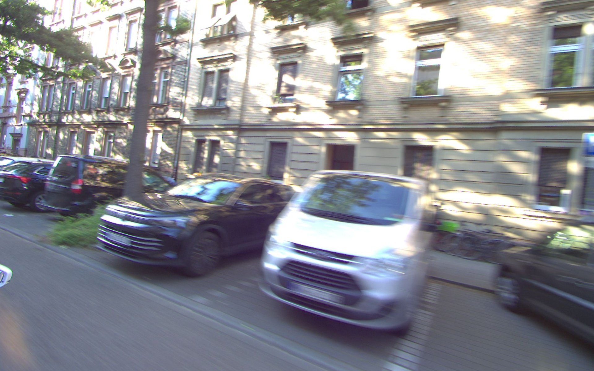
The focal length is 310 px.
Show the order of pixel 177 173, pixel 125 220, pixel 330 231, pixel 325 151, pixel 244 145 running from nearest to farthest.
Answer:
pixel 330 231
pixel 125 220
pixel 325 151
pixel 244 145
pixel 177 173

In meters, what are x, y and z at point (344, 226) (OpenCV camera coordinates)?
(0.54, 0.37, 3.57)

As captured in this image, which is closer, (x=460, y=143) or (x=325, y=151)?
(x=460, y=143)

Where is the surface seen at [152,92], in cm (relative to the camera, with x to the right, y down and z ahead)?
(-338, -226, 706)

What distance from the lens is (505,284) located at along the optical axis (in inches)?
210

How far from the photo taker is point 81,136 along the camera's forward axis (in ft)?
70.8

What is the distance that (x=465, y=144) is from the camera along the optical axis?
9.96 metres

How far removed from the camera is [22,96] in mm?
26377

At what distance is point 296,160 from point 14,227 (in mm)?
9044

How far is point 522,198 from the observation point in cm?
906

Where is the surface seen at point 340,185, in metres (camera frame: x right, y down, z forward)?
(0.76, -0.15, 5.57)

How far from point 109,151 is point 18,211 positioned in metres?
12.8

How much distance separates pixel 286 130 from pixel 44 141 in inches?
891

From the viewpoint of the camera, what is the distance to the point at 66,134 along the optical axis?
22534mm

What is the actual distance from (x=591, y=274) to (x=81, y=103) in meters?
27.3

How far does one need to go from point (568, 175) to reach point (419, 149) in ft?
13.6

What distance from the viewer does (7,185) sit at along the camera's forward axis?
851cm

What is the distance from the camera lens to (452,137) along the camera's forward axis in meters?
10.2

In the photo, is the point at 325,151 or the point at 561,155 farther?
the point at 325,151

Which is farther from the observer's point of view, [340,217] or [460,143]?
[460,143]

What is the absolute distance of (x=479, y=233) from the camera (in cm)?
952

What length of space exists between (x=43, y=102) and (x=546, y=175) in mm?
32870

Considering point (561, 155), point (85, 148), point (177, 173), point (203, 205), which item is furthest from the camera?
point (85, 148)
